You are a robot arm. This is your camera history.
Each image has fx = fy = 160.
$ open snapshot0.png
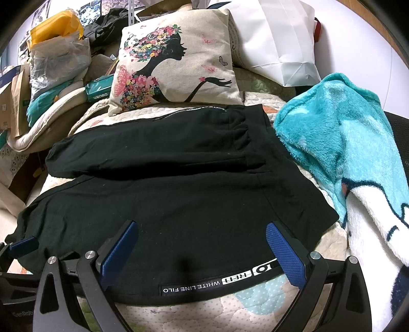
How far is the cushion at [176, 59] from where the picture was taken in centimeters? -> 30.1 cm
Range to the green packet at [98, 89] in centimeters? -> 39.7 cm
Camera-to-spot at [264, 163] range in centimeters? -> 20.8 cm
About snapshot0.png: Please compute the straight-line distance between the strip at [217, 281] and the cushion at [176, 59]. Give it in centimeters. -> 42.8 cm
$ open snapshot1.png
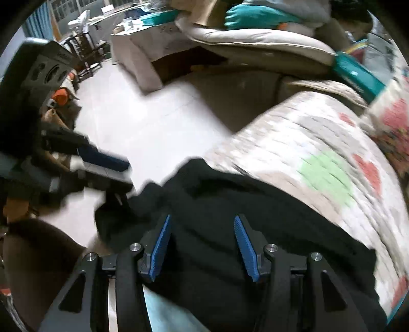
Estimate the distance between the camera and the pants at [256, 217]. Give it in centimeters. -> 14.8 cm
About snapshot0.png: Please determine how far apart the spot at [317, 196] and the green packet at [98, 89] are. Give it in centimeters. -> 65.0 cm
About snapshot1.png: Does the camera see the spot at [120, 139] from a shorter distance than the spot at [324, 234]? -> No
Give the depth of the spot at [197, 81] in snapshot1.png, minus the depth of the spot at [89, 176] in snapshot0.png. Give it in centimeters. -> 69.7 cm
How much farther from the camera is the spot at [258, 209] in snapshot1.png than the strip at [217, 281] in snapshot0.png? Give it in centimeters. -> 3.4 cm
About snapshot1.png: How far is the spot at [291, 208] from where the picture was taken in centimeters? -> 14.4 cm
